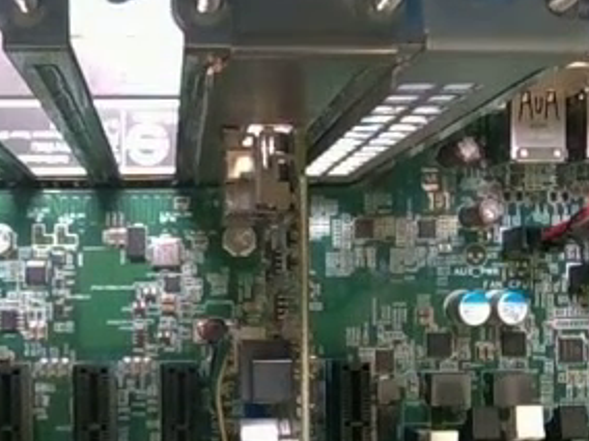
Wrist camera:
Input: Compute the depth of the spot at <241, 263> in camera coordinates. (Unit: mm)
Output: 200 millimetres.
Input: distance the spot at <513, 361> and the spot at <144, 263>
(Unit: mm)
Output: 94 millimetres.
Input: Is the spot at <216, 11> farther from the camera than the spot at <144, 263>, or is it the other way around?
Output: The spot at <144, 263>.
